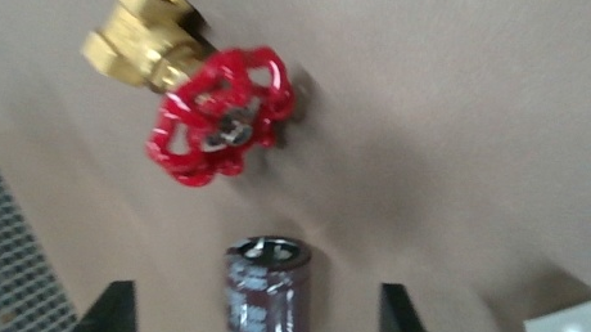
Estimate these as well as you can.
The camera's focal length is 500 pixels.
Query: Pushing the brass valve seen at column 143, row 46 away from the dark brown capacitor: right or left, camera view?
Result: left
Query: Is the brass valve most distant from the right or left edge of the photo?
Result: right
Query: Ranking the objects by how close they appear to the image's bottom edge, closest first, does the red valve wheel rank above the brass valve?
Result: yes
